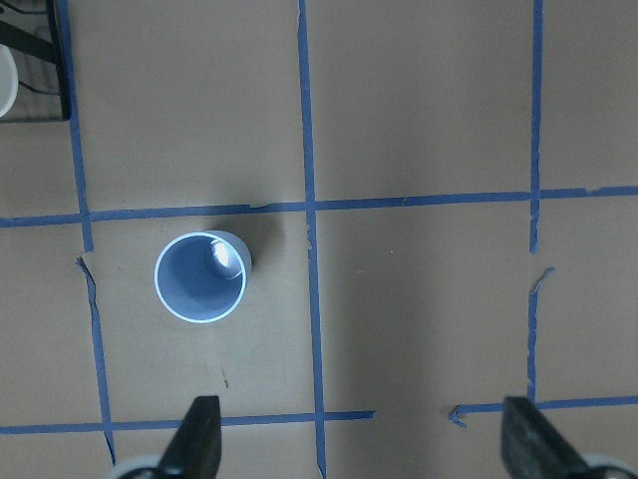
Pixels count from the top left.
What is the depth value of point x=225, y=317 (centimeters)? Close to 51.1 centimeters.
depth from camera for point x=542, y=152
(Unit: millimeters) Its depth is about 491 millimeters.
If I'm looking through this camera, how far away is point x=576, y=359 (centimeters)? 52.0 centimeters, roughly.
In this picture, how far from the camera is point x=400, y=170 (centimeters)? Roughly 49.1 centimeters.
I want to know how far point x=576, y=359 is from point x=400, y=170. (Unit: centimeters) 29.3 centimeters or so.
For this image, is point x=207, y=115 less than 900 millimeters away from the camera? yes
